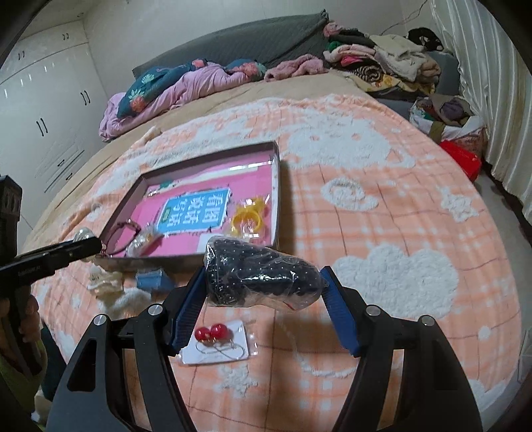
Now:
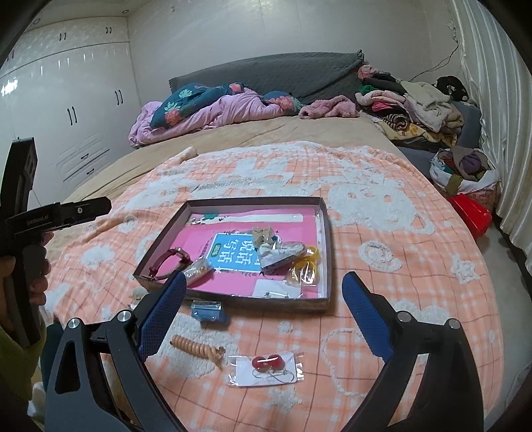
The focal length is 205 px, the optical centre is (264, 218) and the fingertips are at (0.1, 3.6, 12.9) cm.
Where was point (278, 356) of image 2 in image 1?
[222, 326]
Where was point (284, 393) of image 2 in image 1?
[235, 372]
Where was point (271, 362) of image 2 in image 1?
[214, 334]
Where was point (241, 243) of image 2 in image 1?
[190, 201]
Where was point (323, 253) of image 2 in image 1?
[276, 198]
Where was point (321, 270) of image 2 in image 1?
[273, 218]
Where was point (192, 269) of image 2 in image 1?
[139, 238]
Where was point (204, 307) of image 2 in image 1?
[147, 275]
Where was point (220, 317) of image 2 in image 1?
[164, 284]
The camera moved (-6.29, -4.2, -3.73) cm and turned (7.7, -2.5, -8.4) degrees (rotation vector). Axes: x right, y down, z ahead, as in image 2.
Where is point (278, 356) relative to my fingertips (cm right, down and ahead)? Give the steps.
Same point in image 1: (222, 326)
Lens distortion: too large to triangulate
Estimated depth ≈ 18.9 cm
Right of the camera ≈ 1.6 cm
Down from the camera ≈ 15.3 cm
Offset = (right, down, depth) − fingertips = (1.6, 15.3, 18.9) − (0.1, 3.6, 12.9) = (1.5, 11.7, 6.0) cm
Would the fingertips close on that exact spot? no
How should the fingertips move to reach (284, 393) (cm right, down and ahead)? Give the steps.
Same point in image 1: (235, 372)
Lens distortion: too large to triangulate
Estimated depth ≈ 16.2 cm
Right of the camera ≈ 2.2 cm
Down from the camera ≈ 19.2 cm
Offset = (right, down, depth) − fingertips = (2.2, 19.2, 16.2) − (0.1, 3.6, 12.9) = (2.1, 15.6, 3.3) cm
Would the fingertips close on that exact spot? no
